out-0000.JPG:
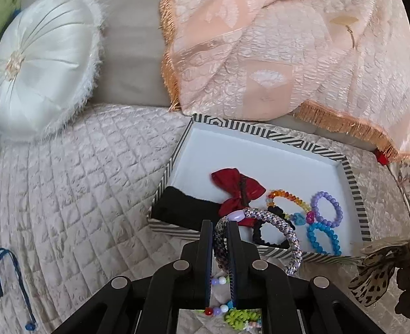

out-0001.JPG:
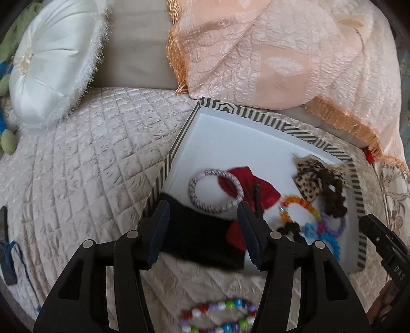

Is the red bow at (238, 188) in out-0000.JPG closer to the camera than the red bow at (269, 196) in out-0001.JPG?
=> No.
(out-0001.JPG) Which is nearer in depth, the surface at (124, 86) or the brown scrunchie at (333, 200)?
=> The brown scrunchie at (333, 200).
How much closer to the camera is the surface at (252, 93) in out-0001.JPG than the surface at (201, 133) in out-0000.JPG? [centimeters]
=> 11.2 centimeters.
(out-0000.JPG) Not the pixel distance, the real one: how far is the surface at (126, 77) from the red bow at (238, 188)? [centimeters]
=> 38.9 centimeters.
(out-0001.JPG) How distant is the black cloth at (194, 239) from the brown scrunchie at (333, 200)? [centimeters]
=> 20.7 centimeters.
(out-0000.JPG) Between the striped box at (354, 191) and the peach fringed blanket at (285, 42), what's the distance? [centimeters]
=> 32.6 centimeters.
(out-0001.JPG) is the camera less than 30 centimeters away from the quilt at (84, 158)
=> Yes.
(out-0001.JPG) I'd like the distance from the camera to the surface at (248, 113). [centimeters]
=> 23.9 centimeters.
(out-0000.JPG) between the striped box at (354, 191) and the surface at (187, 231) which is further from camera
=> The striped box at (354, 191).
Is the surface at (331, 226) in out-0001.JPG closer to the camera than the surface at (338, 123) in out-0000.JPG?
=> Yes.
